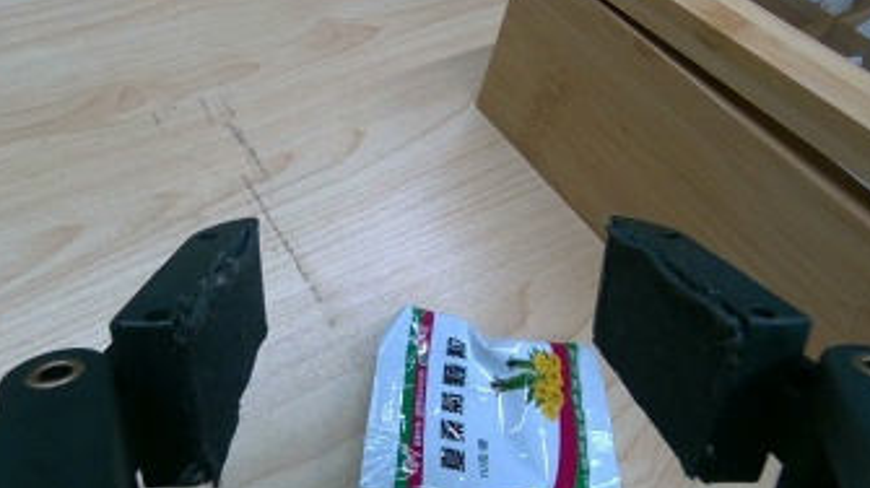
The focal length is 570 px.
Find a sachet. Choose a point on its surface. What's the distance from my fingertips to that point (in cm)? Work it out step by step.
Where the fingertips would meet: at (419, 248), depth ≈ 10.8 cm
Sachet: at (494, 439), depth ≈ 16.4 cm
Ahead = object depth − fingertip depth = 16.4 − 10.8 = 5.6 cm
Right of the fingertips ≈ 2.4 cm
Down from the fingertips ≈ 5.3 cm
Straight-line distance = √(ahead² + right² + down²) = √(5.6² + 2.4² + 5.3²) = 8.1 cm
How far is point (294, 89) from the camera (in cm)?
25.3
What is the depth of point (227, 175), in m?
0.221
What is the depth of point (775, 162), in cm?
15.7
